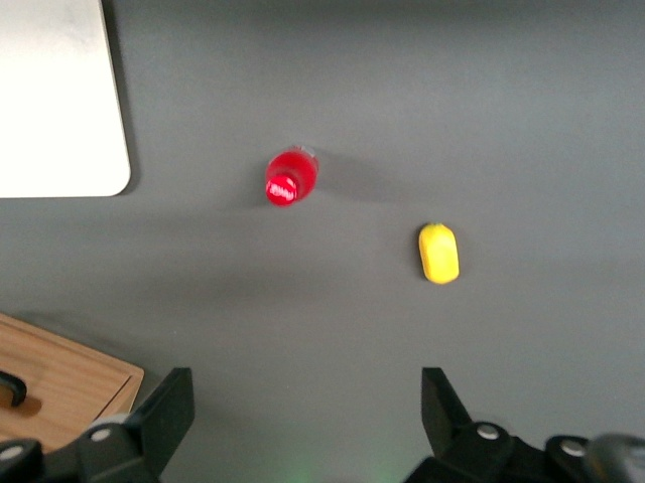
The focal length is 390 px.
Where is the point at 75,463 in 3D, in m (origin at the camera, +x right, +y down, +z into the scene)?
(-0.060, 0.053, 0.092)

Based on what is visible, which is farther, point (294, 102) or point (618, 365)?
point (618, 365)

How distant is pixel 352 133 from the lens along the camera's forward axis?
0.483 meters

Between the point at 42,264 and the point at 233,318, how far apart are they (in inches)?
10.84

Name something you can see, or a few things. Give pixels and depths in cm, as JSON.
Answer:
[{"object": "tray", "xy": [55, 102], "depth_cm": 47.0}, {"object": "coke bottle", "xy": [290, 179], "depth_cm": 32.5}]

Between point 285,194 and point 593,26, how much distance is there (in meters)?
0.421

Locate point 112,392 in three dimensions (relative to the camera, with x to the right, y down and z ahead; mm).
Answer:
(-294, 207, 527)

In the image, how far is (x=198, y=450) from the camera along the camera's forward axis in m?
0.638

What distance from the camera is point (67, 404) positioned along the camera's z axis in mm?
481

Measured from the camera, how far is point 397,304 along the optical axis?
55.5 cm

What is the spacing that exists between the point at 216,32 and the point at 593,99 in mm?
460

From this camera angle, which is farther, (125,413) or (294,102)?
(125,413)

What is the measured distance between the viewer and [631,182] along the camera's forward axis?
1.643ft

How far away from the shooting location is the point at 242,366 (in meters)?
0.588

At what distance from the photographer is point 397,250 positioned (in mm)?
529

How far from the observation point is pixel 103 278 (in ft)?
1.787

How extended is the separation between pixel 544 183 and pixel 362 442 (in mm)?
481

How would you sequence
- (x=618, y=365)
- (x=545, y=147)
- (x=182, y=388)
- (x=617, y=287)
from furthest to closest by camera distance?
1. (x=618, y=365)
2. (x=617, y=287)
3. (x=545, y=147)
4. (x=182, y=388)
